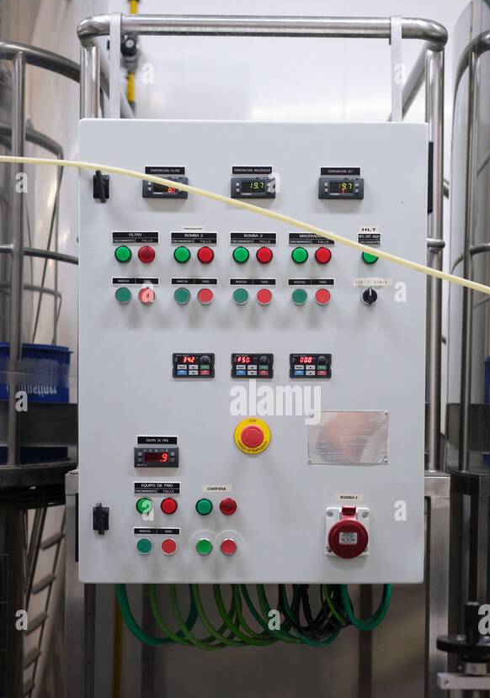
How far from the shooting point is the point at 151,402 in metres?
1.85

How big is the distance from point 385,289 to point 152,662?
5.27 ft

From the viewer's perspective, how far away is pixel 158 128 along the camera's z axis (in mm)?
1886

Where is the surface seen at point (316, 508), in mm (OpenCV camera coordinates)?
(154, 346, 1821)

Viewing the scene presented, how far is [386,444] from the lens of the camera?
5.99 feet

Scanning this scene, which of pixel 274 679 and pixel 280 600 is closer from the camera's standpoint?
pixel 280 600

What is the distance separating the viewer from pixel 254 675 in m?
2.84

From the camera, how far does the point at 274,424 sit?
1.84m

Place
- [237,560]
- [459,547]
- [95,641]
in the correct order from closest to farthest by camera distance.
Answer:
[237,560], [459,547], [95,641]

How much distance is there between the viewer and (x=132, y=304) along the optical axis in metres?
1.86

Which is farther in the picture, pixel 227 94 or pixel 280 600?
pixel 227 94

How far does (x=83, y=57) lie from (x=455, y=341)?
1.23 meters

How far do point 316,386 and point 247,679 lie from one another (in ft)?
4.80

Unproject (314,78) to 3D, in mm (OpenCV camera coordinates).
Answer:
(237, -908, 2993)

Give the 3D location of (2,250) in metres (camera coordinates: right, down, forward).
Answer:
(-0.58, -0.23, 2.08)

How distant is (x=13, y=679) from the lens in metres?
2.02

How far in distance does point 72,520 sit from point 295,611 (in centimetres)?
58

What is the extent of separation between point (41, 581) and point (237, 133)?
1.16 meters

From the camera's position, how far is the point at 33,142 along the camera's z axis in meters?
2.18

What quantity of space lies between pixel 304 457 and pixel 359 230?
0.50 metres

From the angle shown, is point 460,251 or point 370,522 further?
point 460,251

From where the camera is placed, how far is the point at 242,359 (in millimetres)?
1844

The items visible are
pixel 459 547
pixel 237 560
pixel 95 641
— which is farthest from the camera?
pixel 95 641
